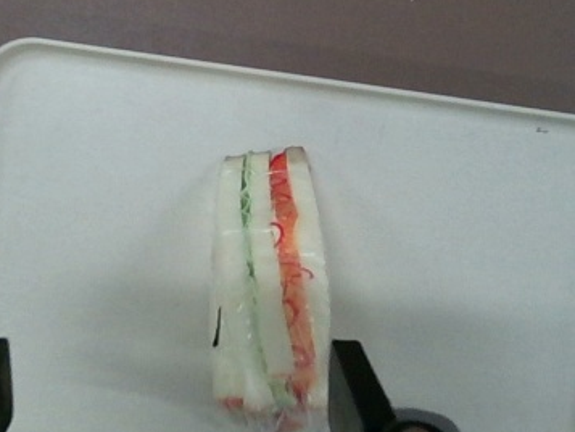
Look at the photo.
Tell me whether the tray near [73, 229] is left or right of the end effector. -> left
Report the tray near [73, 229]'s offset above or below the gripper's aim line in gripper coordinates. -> 2.0 centimetres down
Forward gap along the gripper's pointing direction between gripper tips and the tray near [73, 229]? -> about 18.6 centimetres
